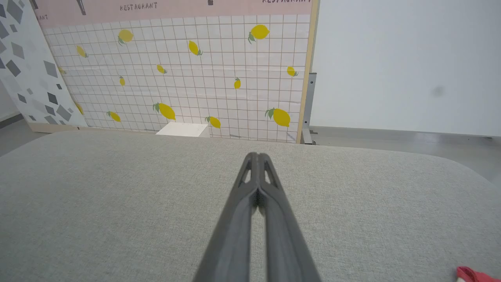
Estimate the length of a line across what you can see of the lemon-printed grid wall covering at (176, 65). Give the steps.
Physical span ≈ 48.0 cm
Edges: (176, 18), (176, 121)
Apparent span = 121 − 18 = 103 px
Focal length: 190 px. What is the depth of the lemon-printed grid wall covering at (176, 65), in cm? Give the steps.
Distance = focal length × physical span / apparent span = 190 × 48.0 / 103 = 88.5 cm
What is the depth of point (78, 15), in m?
0.821
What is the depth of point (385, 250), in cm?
21.2
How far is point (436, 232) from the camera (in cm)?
23.0
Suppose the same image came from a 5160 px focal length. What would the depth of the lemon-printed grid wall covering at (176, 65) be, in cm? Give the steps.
Distance = focal length × physical span / apparent span = 5160 × 48.0 / 103 = 2404.7 cm
